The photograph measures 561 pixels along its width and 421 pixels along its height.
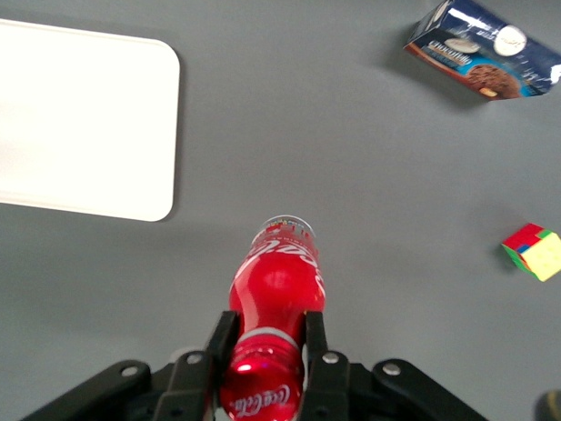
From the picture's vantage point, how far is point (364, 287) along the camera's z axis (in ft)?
1.916

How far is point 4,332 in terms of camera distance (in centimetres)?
62.1

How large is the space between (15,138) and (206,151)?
29.4 cm

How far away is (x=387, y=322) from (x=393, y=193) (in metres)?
0.227

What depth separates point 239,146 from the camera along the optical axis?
0.535 meters

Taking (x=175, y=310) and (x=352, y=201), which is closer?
(x=352, y=201)

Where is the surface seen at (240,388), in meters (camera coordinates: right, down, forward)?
(-0.013, 0.058, 0.114)

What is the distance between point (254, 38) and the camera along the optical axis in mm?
498

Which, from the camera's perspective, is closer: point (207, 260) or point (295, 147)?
point (295, 147)

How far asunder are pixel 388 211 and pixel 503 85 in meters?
0.229

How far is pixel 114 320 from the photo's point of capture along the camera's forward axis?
0.611 metres

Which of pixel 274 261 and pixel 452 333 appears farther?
pixel 452 333

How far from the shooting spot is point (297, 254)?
7.74 inches

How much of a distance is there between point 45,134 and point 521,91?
0.668 metres

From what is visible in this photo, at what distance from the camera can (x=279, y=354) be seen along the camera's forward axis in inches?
4.68

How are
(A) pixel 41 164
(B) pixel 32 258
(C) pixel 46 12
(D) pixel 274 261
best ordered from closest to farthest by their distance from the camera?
(D) pixel 274 261 < (C) pixel 46 12 < (A) pixel 41 164 < (B) pixel 32 258

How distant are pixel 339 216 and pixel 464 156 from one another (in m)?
0.211

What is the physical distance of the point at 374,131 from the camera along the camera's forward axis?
0.524 m

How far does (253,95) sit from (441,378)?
58.8 centimetres

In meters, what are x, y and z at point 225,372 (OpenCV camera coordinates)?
(-0.019, 0.055, 0.120)

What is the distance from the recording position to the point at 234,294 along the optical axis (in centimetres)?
17.7

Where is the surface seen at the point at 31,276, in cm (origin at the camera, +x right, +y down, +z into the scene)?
(-42.0, 11.2, 59.5)

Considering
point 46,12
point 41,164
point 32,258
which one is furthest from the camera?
point 32,258
